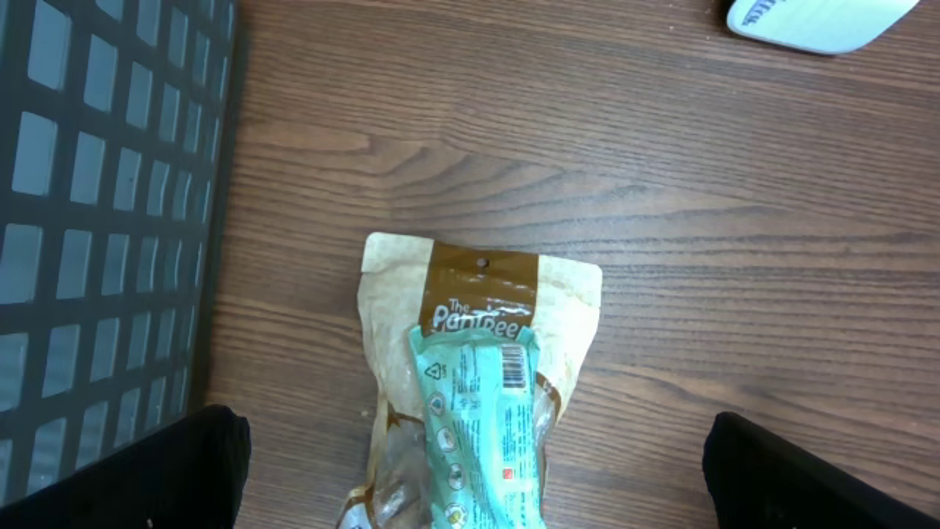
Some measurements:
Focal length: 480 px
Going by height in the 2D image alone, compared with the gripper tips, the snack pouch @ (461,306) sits higher.
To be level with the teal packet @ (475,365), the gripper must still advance 144 mm.
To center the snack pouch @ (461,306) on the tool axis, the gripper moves 5 mm left and 77 mm down.
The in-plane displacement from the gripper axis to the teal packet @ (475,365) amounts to 3 mm right and 95 mm down.
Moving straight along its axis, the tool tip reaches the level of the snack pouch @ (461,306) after 178 mm.
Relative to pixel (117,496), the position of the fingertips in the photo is higher.
